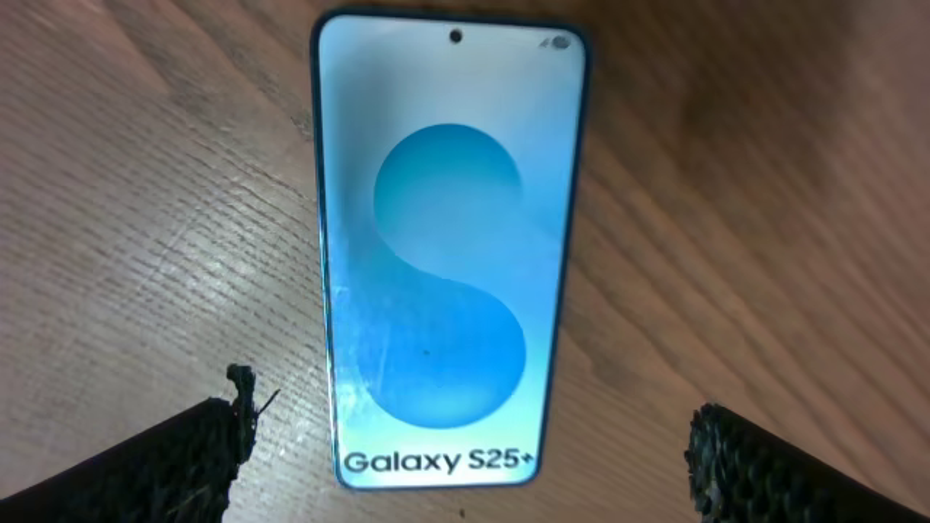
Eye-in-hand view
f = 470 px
**Question:** From fingertips to the phone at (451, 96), what's the distance?
[1] 2.8 centimetres
[2] 4.9 centimetres
[3] 8.7 centimetres
**Answer:** 3

